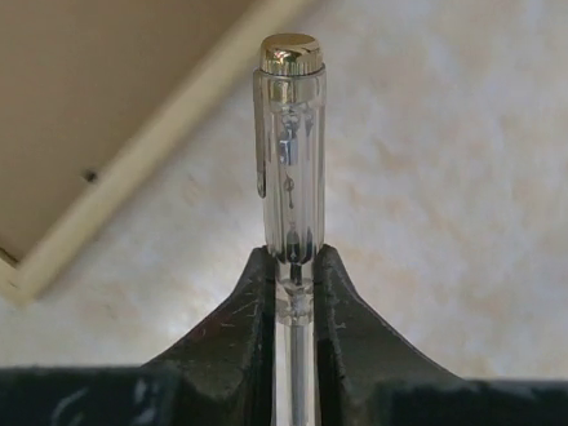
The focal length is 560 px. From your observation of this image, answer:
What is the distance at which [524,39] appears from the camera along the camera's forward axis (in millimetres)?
284

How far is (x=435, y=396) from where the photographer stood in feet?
0.11

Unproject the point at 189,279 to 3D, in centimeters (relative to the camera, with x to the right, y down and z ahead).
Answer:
(-5.0, 3.5, 30.0)

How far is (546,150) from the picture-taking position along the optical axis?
29.8 cm

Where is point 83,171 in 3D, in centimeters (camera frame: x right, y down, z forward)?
(-9.9, -2.1, 28.2)

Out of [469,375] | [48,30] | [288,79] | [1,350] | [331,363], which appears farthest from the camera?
[469,375]

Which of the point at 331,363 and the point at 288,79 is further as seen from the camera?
the point at 288,79

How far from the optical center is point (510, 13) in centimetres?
28.0

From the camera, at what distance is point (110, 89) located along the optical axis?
275 millimetres

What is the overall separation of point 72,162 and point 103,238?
42 millimetres

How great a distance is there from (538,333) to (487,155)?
112 mm

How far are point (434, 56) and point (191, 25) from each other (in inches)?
4.89

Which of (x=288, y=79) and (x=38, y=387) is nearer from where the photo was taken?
(x=38, y=387)

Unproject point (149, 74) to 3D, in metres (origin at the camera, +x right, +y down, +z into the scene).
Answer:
(-0.066, -0.068, 0.275)

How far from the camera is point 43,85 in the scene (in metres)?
0.27

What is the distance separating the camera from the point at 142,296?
11.84 inches

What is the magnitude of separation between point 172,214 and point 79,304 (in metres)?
0.07

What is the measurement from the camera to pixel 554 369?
0.33 m

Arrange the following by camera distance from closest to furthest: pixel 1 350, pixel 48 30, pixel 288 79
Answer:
pixel 288 79
pixel 48 30
pixel 1 350

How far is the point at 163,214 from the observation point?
292mm

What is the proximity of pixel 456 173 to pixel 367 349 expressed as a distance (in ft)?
0.77

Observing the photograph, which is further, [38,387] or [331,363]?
[331,363]

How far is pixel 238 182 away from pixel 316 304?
190 mm
